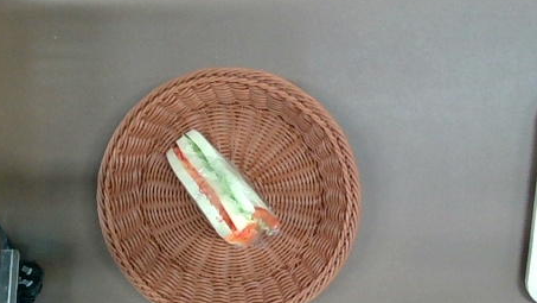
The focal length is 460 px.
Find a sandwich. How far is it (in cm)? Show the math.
Location: (222, 188)
Edge pixels: (199, 208), (240, 174)
Span in pixels = sqrt((240 - 199)^2 + (208 - 174)^2) = 53 px
Physical span ≈ 5.5 cm
Distance = focal length * physical span / span in pixels = 460 * 5.5 / 53 = 47.7 cm
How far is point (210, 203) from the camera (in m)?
0.46
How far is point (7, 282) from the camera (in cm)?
50.0
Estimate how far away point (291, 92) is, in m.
0.49
